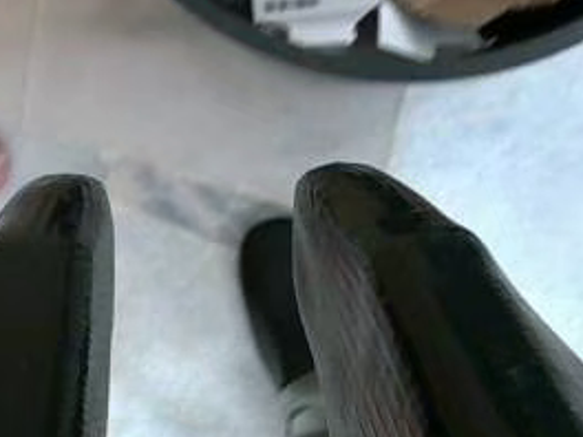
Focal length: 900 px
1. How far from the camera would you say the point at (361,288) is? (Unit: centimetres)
7.7
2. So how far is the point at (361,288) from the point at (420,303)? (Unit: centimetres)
0.7
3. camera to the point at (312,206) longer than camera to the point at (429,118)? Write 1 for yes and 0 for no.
0
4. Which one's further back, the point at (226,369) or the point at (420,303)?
point at (226,369)
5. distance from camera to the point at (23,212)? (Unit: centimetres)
8.3
